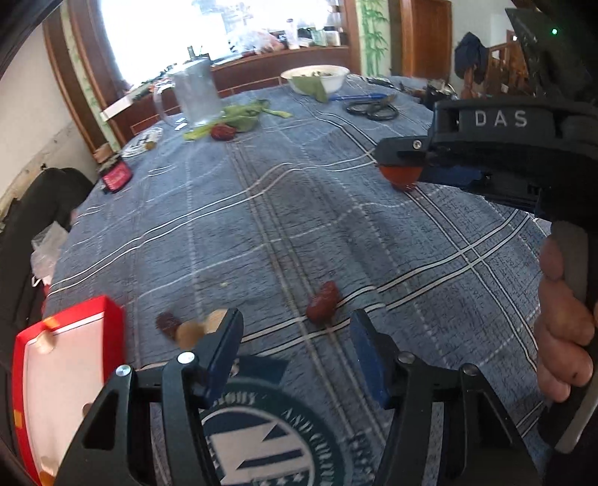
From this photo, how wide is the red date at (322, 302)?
~17 mm
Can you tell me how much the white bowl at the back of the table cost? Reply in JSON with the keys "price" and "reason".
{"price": null, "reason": "The photo doesn't show what the bowl cost."}
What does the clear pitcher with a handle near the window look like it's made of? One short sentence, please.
It looks like clear glass or plastic.
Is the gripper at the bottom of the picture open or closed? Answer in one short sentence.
The gripper is open, with a gap between its two jaws.
